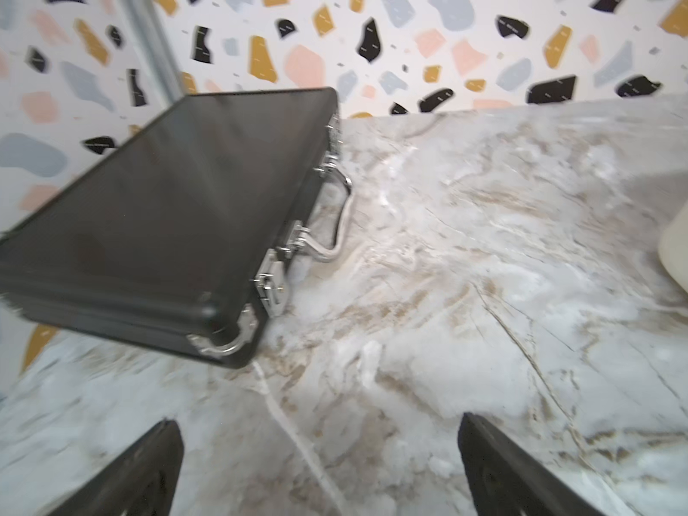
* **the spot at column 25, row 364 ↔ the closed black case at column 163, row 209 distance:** 7.8 in.
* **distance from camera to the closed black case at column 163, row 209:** 7.8 in.
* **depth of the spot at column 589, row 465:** 5.7 in.
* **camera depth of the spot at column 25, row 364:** 9.1 in.
